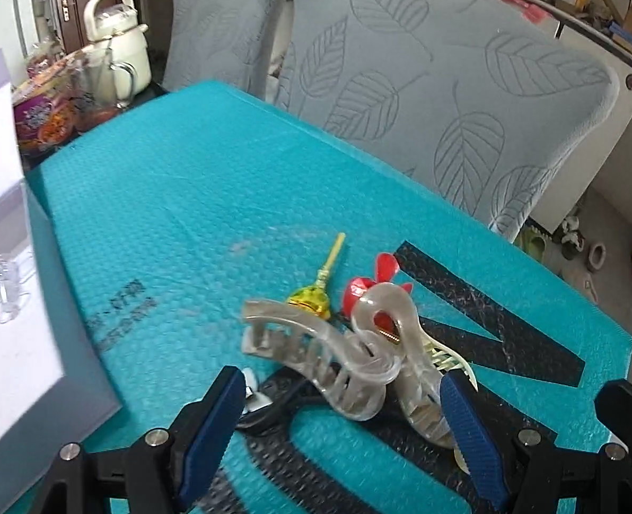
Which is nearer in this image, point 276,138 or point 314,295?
point 314,295

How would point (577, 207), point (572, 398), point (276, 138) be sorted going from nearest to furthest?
point (572, 398) → point (276, 138) → point (577, 207)

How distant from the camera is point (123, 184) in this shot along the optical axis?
10.76 inches

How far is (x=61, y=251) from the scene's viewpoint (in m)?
0.226

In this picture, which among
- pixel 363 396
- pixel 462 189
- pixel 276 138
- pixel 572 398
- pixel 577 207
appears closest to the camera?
pixel 363 396

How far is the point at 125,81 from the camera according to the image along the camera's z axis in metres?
0.354

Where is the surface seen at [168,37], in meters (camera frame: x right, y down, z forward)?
(-1.487, -2.192, 2.439)

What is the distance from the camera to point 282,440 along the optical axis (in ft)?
0.513

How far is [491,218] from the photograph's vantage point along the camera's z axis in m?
0.351

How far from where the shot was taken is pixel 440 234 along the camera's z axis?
0.810ft

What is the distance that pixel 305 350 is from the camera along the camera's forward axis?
0.494 feet

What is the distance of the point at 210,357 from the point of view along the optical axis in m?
0.183

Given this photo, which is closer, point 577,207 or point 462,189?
point 462,189

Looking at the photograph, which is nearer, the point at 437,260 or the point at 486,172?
the point at 437,260

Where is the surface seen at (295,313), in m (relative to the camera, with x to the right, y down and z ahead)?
(-0.010, 0.026, 0.150)

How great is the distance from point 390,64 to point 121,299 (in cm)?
39.6

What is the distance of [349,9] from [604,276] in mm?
1710

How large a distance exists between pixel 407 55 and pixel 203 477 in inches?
17.56

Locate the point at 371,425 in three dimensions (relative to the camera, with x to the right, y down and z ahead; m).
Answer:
(0.030, 0.094, 0.163)

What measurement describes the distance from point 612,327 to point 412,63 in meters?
0.367

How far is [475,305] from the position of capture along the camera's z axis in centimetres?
21.1

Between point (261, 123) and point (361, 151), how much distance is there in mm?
114

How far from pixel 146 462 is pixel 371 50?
459mm
